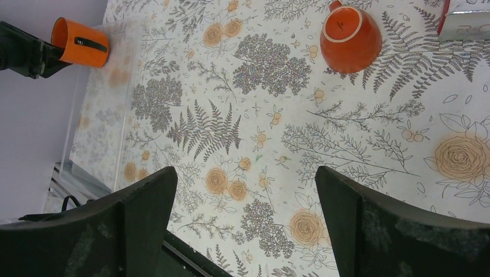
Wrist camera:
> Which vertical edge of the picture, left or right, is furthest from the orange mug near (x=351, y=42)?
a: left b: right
a
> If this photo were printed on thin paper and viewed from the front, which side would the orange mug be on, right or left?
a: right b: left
a
